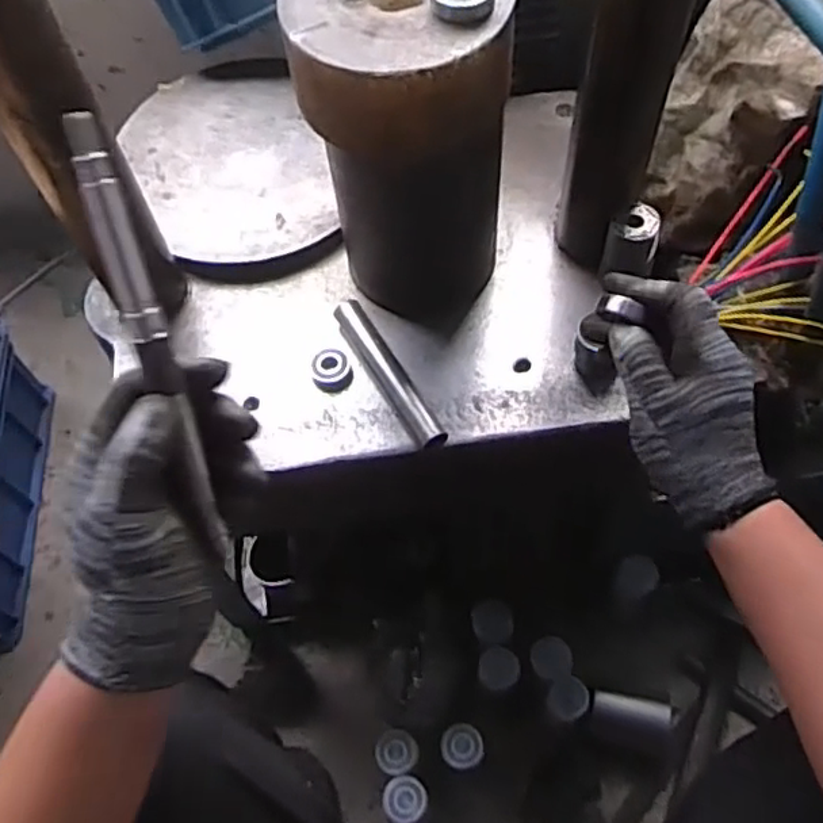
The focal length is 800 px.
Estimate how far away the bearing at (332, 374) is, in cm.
66.3
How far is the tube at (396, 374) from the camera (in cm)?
65.2
